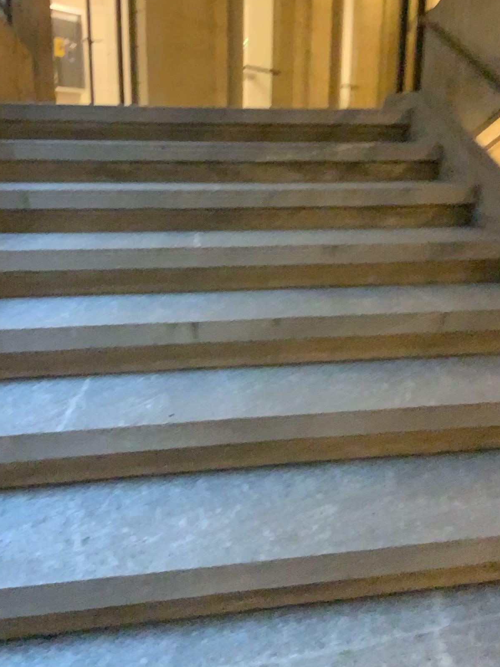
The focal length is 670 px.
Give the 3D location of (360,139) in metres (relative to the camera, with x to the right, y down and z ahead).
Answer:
(0.48, -0.85, 2.88)

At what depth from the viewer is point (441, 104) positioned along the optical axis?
9.74ft

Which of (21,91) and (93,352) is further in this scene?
(21,91)

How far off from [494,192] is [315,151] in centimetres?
73

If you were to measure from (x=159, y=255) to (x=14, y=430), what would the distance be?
79 cm

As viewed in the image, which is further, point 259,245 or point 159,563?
point 259,245

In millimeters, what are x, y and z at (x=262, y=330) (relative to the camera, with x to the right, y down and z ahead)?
(35, -9, 1887)

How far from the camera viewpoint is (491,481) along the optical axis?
1.59 metres

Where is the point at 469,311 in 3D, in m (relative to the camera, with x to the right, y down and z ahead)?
(0.65, -0.07, 1.99)

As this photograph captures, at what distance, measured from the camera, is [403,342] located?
198cm

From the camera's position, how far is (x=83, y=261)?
6.78 ft

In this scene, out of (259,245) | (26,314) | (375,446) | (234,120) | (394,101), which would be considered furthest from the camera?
(394,101)

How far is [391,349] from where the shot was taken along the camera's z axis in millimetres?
1975

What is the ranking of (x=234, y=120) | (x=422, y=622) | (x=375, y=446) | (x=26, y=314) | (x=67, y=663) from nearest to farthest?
1. (x=67, y=663)
2. (x=422, y=622)
3. (x=375, y=446)
4. (x=26, y=314)
5. (x=234, y=120)

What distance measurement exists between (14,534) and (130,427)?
33 cm

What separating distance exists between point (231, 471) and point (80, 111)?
1.80 meters

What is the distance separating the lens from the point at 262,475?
1.62 metres

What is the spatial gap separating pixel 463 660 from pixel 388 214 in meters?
1.67

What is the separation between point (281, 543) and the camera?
4.39 feet

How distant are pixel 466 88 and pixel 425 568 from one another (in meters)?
2.28

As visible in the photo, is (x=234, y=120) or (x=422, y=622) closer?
(x=422, y=622)

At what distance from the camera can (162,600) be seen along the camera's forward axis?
1.33 metres

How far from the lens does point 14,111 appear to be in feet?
8.83
